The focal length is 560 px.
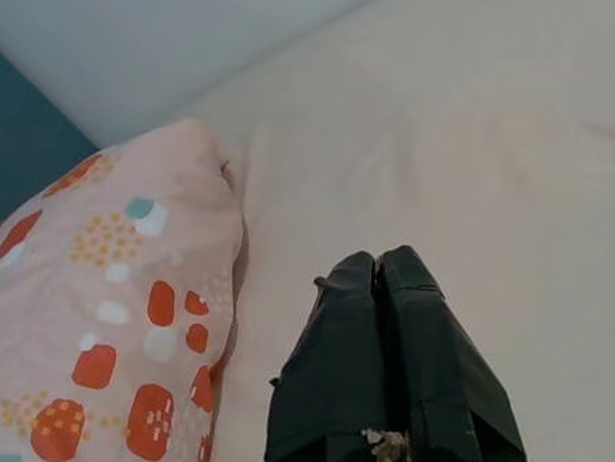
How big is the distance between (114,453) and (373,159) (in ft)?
1.00

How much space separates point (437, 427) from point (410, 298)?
2.2 centimetres

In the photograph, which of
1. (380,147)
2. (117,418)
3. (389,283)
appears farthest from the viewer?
(380,147)

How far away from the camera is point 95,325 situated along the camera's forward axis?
374mm

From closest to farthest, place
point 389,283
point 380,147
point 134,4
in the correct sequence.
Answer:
point 389,283, point 380,147, point 134,4

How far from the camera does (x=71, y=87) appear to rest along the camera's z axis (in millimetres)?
905

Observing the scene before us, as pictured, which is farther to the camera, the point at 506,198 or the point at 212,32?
the point at 212,32

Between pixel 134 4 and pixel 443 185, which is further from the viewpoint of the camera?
pixel 134 4

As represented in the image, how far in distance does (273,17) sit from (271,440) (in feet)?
2.71

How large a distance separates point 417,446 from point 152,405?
13.39 inches

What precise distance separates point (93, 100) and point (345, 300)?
936mm

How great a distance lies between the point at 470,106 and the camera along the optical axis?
46.4 centimetres

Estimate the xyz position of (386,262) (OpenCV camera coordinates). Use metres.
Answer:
(0.013, 0.005, 0.092)

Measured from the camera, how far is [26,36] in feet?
2.84

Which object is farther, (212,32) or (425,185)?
(212,32)

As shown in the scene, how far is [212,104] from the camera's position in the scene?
0.83 meters

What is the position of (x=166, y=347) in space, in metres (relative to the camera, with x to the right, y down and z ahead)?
(-0.101, 0.083, 0.404)

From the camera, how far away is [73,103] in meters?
0.92

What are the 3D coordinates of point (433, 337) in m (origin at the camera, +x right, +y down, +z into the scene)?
(0.017, 0.014, 0.075)

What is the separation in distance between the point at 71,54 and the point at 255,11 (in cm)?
30.4

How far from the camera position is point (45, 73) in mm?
896

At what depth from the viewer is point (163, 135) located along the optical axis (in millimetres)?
562

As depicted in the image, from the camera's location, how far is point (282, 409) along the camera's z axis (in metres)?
0.07
